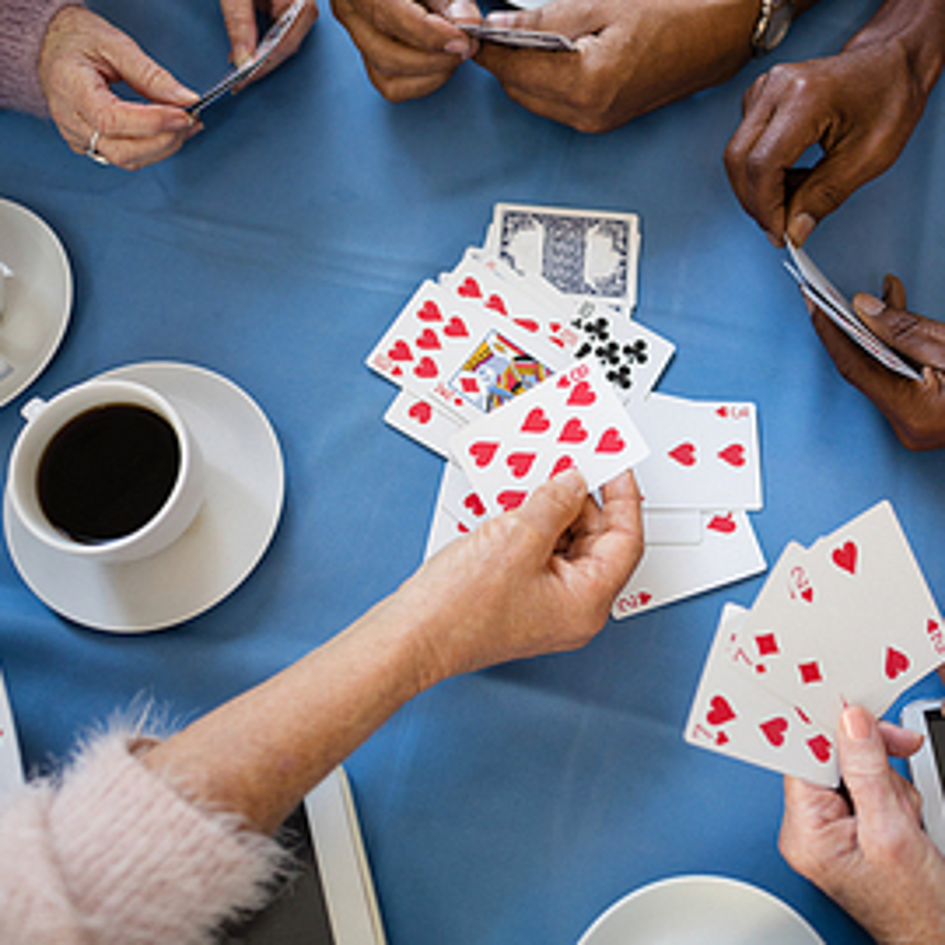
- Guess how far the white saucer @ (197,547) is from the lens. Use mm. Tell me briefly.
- About 519 mm from the camera.
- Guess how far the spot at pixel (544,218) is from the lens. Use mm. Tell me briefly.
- About 596 mm from the camera.
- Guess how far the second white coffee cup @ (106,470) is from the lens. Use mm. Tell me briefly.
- About 500 mm from the camera.
